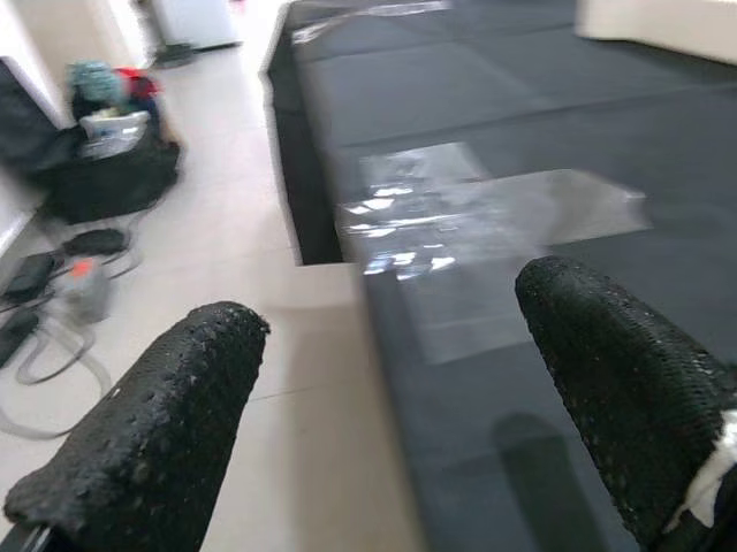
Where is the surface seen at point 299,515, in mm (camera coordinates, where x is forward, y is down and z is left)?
(836, 419, 138)

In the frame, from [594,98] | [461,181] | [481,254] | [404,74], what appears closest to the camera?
[481,254]

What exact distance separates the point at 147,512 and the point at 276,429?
0.970 m

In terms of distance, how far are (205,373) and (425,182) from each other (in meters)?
0.180

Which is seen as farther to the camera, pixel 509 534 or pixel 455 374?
pixel 455 374

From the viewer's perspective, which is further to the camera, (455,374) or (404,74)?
(404,74)

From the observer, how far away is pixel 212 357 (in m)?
0.079

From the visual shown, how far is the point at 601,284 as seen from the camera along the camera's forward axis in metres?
0.084

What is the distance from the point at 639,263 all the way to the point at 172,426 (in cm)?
16.6

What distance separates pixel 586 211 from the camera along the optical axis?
20.2cm

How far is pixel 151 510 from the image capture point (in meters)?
0.061

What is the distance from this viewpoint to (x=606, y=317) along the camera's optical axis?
0.075 metres

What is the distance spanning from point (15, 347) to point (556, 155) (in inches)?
57.53

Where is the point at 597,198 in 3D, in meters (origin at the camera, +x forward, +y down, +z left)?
(0.208, -0.036, -0.097)

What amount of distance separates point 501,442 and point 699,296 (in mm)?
89

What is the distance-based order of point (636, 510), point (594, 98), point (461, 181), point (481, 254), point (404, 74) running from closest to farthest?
point (636, 510) < point (481, 254) < point (461, 181) < point (594, 98) < point (404, 74)

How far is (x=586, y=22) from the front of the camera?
16.62 inches

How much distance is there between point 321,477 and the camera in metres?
0.886

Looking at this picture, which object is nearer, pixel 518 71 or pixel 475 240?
pixel 475 240

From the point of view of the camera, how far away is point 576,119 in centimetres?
27.8

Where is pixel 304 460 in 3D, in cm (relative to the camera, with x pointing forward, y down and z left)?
(91.3, 35.1, 14.1)

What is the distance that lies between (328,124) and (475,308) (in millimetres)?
200

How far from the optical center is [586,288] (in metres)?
0.084
